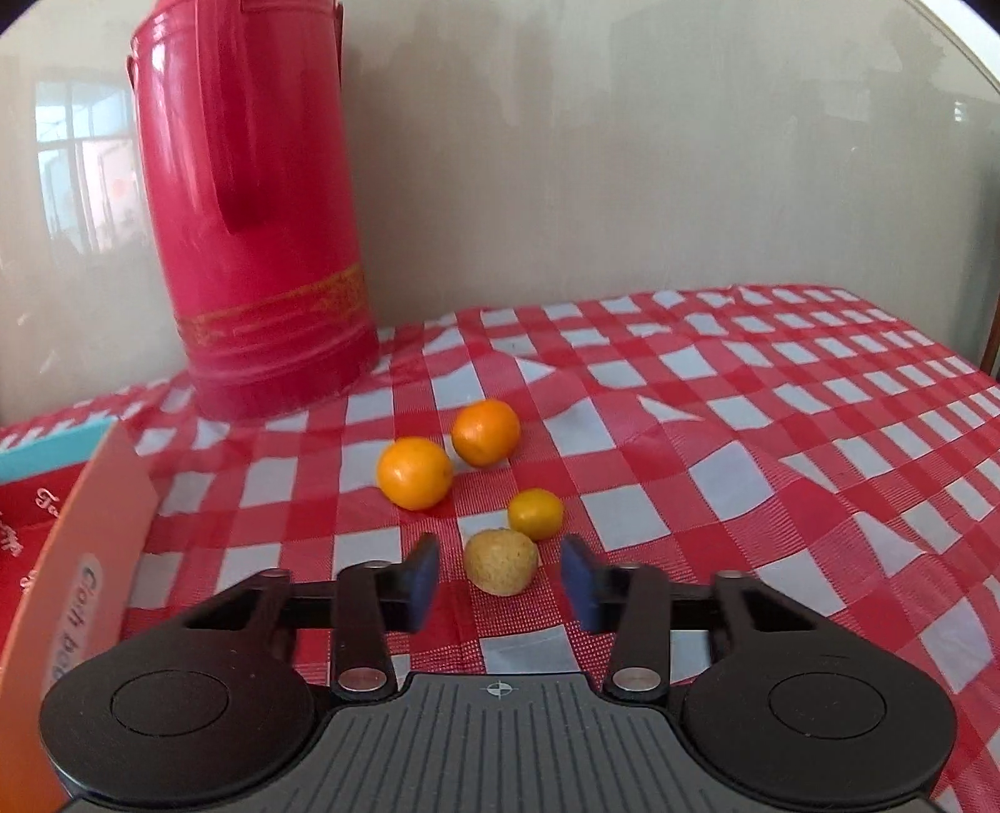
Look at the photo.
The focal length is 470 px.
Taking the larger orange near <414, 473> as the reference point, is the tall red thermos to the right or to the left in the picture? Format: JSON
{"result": "left"}
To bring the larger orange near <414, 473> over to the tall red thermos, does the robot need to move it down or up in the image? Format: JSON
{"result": "up"}
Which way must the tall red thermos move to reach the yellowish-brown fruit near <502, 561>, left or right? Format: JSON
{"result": "right"}
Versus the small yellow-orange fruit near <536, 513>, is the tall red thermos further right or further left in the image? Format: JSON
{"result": "left"}
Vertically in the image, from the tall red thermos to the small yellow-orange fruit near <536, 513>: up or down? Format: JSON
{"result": "down"}
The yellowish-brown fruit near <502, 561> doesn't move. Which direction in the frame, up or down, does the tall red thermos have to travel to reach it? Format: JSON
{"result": "down"}
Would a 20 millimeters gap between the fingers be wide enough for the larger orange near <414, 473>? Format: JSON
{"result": false}
